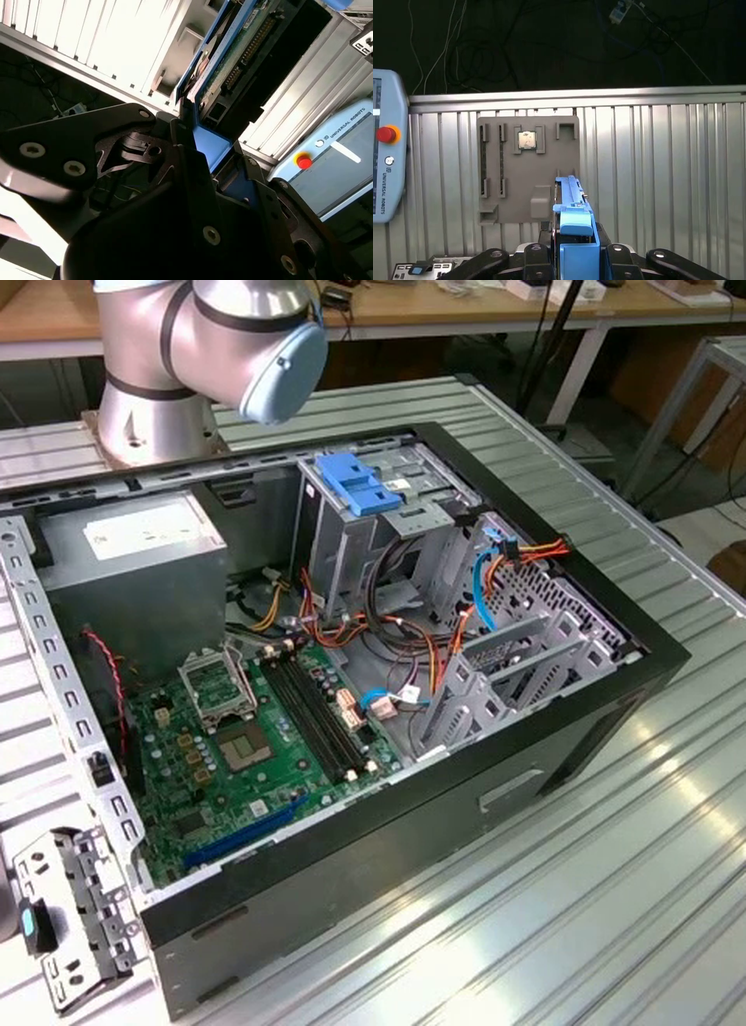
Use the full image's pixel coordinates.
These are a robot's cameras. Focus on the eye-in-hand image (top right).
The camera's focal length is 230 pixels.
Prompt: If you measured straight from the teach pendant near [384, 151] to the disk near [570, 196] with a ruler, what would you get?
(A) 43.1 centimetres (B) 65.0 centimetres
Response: (A) 43.1 centimetres

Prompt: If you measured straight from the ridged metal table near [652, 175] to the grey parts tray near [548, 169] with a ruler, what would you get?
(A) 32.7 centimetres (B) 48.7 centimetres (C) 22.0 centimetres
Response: (C) 22.0 centimetres

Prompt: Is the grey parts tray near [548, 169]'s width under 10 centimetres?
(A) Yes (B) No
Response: (B) No

